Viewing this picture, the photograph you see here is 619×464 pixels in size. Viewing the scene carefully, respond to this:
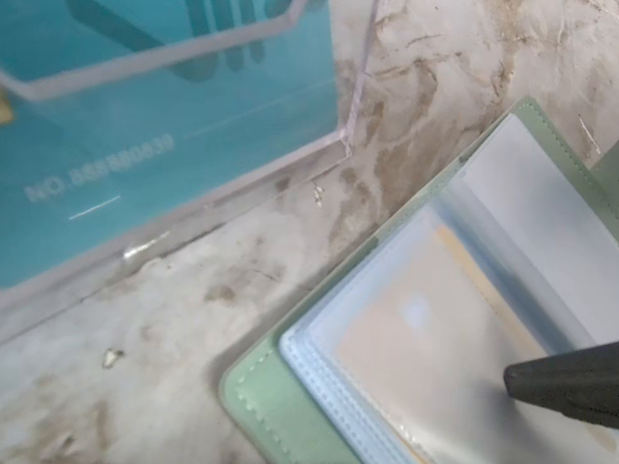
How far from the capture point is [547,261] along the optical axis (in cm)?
13.5

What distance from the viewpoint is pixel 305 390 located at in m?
0.098

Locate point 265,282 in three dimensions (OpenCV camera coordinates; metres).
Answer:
(-0.010, 0.012, 0.111)

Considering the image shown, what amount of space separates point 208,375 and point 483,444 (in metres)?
0.069

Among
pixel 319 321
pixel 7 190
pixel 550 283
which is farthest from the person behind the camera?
pixel 550 283

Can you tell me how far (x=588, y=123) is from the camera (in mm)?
193

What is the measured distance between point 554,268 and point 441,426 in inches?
2.68

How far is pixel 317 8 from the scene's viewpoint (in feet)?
0.350

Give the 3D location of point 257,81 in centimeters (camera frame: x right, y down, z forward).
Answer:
(-1.1, -3.1, 10.4)

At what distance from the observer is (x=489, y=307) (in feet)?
0.389

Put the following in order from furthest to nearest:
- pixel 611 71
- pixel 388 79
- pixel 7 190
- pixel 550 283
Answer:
pixel 611 71
pixel 388 79
pixel 550 283
pixel 7 190

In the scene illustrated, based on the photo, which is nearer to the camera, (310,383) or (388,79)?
(310,383)

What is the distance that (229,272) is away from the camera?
10.9 centimetres

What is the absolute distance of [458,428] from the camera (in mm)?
102

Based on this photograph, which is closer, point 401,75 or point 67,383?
point 67,383

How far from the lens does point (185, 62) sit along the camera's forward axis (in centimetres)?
9.2

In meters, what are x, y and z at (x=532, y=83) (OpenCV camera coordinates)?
(0.098, -0.060, 0.188)

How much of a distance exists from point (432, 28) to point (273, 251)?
115 millimetres

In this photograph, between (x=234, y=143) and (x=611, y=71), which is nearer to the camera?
(x=234, y=143)

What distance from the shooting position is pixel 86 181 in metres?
0.087

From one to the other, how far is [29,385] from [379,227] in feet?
0.294

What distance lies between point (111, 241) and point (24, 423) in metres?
0.035
